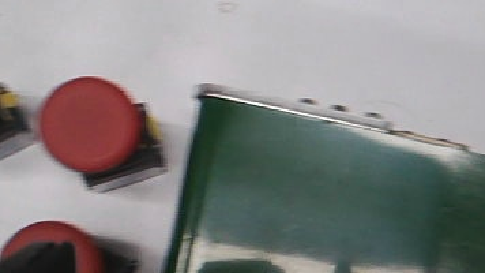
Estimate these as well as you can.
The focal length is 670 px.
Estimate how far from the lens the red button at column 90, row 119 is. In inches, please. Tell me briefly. The red button at column 90, row 119 has a depth from the camera of 10.4 inches.
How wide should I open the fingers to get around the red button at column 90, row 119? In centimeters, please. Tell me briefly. The red button at column 90, row 119 has a width of 4.0 centimeters.
